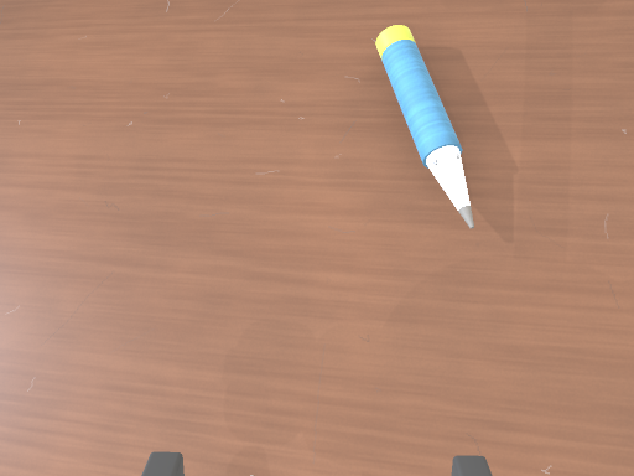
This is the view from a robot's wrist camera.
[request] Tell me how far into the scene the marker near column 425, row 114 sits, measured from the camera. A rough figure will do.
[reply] approx. 24 cm
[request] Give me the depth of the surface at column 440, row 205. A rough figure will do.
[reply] approx. 24 cm
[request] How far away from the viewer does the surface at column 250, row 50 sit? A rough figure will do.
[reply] approx. 29 cm
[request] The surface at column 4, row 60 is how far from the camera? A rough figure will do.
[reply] approx. 32 cm
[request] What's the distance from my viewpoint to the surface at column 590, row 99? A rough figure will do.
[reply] approx. 25 cm
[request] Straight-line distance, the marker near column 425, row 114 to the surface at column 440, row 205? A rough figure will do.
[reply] approx. 4 cm
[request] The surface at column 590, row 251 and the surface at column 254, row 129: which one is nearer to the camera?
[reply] the surface at column 590, row 251
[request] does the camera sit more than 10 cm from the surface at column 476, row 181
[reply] yes
